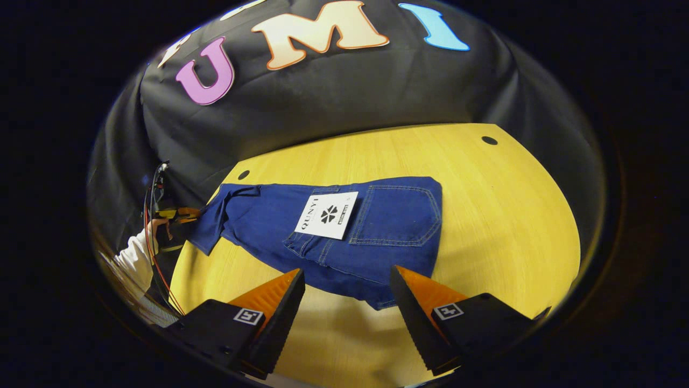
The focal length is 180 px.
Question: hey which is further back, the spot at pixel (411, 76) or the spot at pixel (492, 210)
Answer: The spot at pixel (411, 76).

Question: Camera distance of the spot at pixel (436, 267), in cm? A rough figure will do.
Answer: 21 centimetres.

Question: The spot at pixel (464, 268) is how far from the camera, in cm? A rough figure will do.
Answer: 19 centimetres.

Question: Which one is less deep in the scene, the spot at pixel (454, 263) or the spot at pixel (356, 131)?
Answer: The spot at pixel (454, 263).

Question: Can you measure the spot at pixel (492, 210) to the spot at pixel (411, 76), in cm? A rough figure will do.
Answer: 43 centimetres.

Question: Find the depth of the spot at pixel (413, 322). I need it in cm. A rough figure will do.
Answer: 7 centimetres.

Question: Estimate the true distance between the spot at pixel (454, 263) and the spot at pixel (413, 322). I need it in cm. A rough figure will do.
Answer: 18 centimetres.

